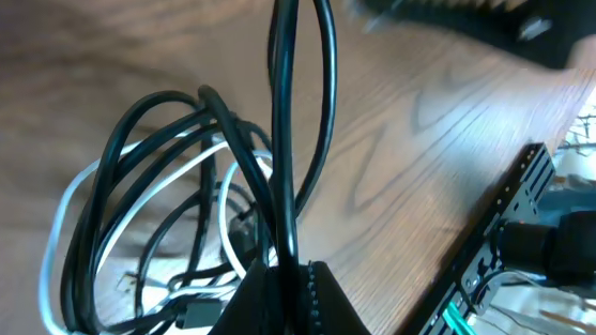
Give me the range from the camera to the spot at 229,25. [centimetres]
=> 31.1cm.
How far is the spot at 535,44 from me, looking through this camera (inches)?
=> 4.7in.
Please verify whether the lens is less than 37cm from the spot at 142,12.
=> Yes.
